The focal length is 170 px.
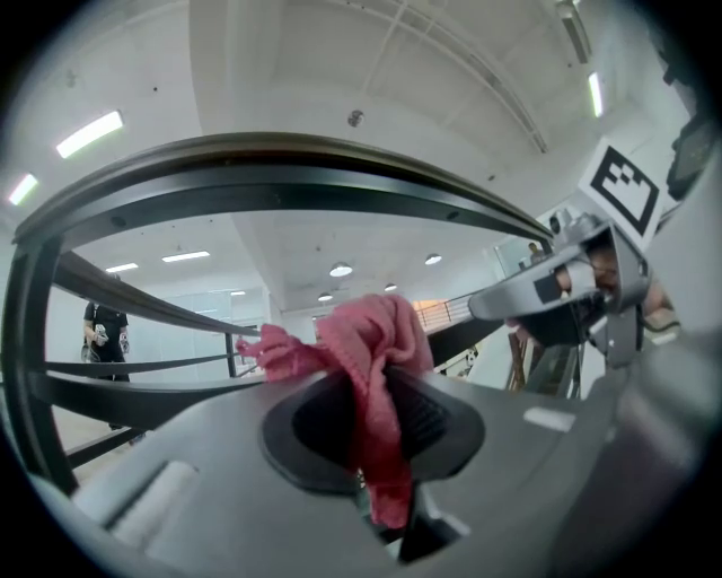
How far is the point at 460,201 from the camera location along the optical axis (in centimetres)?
22.0

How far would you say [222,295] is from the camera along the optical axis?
358.5 cm

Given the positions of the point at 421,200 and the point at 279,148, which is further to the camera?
the point at 421,200

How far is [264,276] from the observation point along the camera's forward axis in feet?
9.531

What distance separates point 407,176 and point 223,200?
0.197 metres

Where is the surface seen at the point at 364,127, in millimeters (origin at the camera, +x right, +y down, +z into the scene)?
(28, -1927, 1692)

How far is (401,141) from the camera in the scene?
196.5 cm

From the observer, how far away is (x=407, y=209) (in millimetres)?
209

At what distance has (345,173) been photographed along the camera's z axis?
151 millimetres

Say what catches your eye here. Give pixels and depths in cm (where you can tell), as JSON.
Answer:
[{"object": "handrail", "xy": [282, 171], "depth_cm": 12.7}, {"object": "cloth", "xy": [373, 374]}]

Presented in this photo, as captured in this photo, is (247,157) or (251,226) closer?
(247,157)

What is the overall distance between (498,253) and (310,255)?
5.997 m

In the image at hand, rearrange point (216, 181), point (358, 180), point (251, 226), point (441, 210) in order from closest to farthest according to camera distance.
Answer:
point (216, 181), point (358, 180), point (441, 210), point (251, 226)

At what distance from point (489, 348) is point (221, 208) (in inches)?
122.93

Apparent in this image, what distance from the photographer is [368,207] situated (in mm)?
192

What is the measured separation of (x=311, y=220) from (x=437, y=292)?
5311 mm

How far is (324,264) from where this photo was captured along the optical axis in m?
4.658

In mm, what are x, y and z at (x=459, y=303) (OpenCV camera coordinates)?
(3364, 768, 5406)
